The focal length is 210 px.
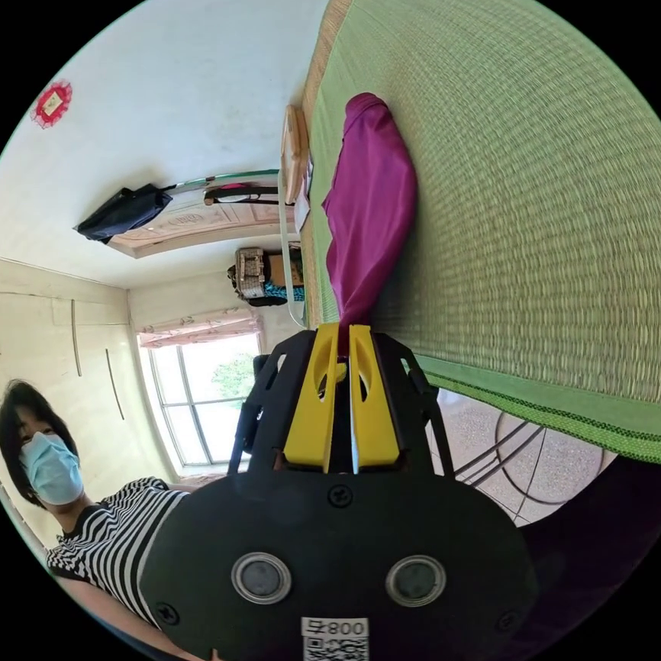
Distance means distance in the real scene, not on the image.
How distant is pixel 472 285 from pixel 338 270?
26.1 centimetres

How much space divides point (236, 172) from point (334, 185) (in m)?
1.09

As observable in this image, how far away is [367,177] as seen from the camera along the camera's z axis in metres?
0.25

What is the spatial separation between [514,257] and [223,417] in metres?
3.83

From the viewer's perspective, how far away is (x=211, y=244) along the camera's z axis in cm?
190.4

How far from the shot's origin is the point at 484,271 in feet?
0.38

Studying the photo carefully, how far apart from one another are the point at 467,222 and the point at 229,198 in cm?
140.3

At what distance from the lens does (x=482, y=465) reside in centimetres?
61.9

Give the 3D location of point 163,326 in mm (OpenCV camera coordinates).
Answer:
(-2442, -69, 2580)

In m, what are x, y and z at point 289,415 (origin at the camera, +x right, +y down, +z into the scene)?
(-0.015, 0.030, 0.071)

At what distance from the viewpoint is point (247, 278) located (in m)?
2.14

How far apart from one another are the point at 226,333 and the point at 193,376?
1.01m

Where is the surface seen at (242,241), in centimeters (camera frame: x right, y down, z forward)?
(-90.0, -89.9, 196.3)

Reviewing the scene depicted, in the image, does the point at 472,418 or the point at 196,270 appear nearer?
the point at 472,418

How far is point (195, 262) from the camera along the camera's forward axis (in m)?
2.27

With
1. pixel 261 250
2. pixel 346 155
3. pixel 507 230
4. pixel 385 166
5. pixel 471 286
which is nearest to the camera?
pixel 507 230

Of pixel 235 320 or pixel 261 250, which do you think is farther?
pixel 235 320

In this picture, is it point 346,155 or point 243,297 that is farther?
point 243,297

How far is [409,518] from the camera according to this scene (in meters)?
0.04

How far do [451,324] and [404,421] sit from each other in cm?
11.7

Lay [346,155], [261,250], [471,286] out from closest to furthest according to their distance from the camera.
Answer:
1. [471,286]
2. [346,155]
3. [261,250]

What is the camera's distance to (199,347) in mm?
2859

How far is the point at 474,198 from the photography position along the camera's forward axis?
4.38 inches
